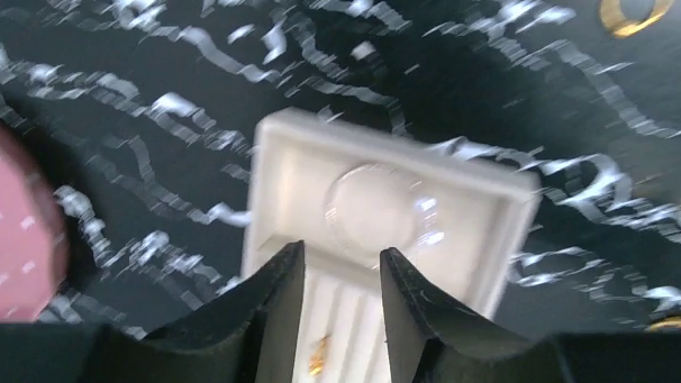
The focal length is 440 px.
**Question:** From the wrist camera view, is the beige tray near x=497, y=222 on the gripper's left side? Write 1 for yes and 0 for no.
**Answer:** 0

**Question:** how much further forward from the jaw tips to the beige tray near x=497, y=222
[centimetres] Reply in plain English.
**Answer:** In the pointing direction, the distance still to close between the jaws and the beige tray near x=497, y=222 is 5.2 cm.

